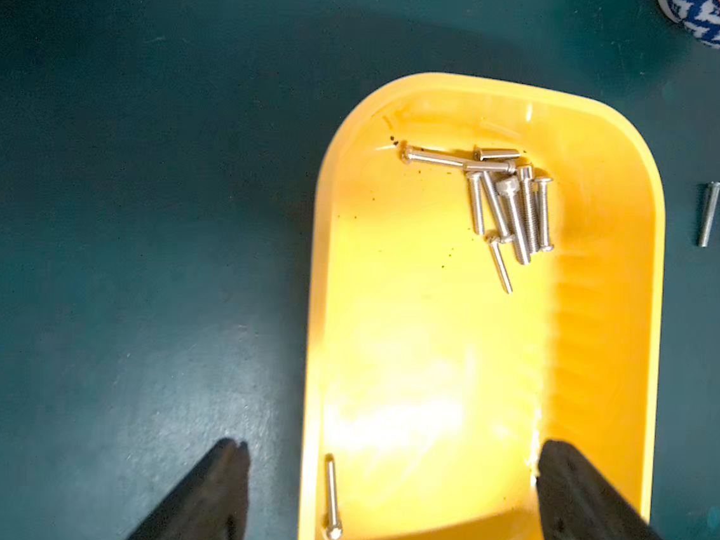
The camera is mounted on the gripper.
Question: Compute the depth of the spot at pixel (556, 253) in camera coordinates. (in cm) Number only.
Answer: 23.8

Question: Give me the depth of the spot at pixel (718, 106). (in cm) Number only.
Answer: 26.1

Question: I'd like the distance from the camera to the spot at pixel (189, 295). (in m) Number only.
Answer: 0.203

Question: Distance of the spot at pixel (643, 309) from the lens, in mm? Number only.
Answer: 193

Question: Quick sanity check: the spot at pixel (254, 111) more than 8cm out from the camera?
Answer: yes

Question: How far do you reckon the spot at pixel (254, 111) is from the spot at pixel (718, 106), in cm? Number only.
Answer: 30.0

